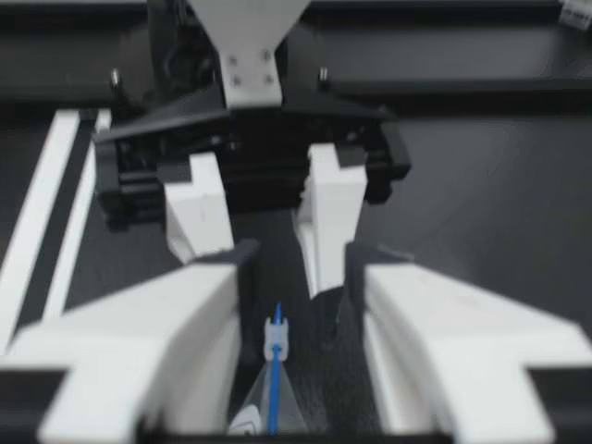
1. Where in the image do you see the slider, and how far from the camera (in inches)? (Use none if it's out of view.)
(274,337), 10.1 in
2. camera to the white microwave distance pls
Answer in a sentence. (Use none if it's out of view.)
none
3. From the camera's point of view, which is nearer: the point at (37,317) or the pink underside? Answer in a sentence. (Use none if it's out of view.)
none
